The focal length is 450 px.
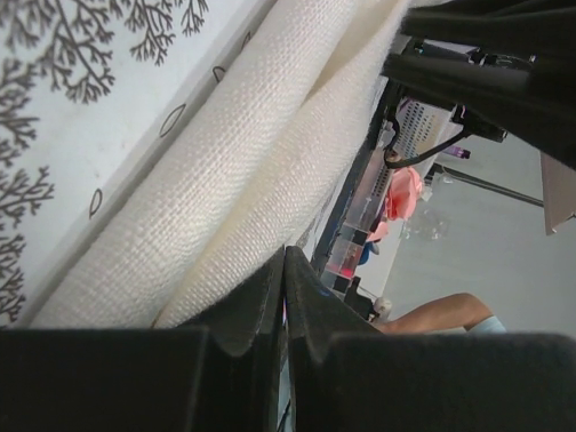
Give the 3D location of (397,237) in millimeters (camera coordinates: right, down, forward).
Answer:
(636, 122, 2623)

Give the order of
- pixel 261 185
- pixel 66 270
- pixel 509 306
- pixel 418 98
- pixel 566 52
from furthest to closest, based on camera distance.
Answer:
pixel 509 306 → pixel 418 98 → pixel 566 52 → pixel 261 185 → pixel 66 270

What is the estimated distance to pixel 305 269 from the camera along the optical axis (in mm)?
115

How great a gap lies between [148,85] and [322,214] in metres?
0.24

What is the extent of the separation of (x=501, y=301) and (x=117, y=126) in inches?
111.50

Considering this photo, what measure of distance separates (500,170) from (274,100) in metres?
3.38

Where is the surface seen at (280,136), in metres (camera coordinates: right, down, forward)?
(-0.002, -0.019, 0.105)

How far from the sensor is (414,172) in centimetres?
120.2

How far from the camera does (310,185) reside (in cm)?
11.5

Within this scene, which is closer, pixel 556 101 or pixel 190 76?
pixel 190 76

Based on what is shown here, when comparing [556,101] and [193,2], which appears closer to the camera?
[193,2]

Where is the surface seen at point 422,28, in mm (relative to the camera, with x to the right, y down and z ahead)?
(47, -65, 152)

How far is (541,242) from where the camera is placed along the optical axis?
2.63 meters

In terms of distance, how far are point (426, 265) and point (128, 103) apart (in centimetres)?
270.4

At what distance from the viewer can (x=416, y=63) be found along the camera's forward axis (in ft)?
0.52

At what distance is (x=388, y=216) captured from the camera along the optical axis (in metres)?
1.23

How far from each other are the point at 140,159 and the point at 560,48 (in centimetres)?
13.0

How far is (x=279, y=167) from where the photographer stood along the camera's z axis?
4.12 inches

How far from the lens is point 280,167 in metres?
0.10

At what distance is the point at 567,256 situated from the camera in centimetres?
259.6

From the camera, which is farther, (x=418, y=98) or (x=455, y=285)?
(x=455, y=285)

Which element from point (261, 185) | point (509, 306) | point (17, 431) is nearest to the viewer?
point (17, 431)

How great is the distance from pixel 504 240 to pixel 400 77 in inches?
109.21
